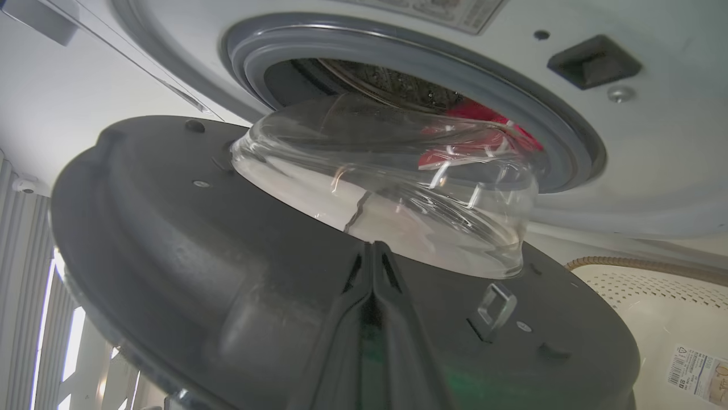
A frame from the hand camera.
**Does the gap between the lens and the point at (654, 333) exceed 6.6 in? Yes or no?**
yes

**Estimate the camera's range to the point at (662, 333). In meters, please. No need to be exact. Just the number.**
0.37

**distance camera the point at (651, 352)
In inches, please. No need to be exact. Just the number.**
15

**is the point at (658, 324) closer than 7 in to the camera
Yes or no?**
no

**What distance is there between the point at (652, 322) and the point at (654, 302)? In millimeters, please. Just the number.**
42

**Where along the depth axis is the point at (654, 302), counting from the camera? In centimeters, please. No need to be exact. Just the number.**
36

